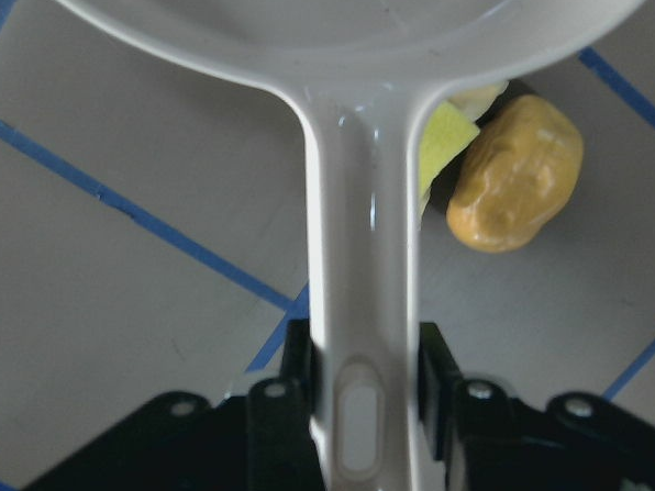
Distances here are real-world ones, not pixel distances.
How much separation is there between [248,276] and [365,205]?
19.9cm

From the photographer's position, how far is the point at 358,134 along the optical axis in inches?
5.37

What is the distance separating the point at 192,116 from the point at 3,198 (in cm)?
12.0

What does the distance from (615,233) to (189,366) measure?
0.30m

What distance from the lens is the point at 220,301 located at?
12.90 inches

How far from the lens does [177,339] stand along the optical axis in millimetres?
331

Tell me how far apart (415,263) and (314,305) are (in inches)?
1.21

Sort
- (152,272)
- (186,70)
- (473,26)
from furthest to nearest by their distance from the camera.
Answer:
(152,272)
(186,70)
(473,26)

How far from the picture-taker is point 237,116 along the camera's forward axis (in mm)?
300

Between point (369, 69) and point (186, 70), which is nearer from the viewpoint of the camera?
point (369, 69)

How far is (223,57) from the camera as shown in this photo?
14.8 cm

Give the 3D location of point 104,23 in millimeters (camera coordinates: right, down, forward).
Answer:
(-61, -61, 138)

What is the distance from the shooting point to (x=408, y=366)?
0.462 ft

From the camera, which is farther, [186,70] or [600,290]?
[600,290]

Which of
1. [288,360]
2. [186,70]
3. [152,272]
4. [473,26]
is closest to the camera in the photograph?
[288,360]

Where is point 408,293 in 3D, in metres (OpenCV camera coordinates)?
(0.022, 0.013, 0.140)

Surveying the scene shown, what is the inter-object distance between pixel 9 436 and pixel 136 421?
30.9 cm

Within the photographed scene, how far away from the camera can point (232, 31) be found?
17.0 centimetres

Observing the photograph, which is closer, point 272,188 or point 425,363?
point 425,363

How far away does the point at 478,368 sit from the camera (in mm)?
361

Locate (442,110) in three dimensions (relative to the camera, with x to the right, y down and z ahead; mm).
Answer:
(48, -57, 212)

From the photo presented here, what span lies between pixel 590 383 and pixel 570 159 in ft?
0.66

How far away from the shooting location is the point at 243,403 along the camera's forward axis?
0.355 feet
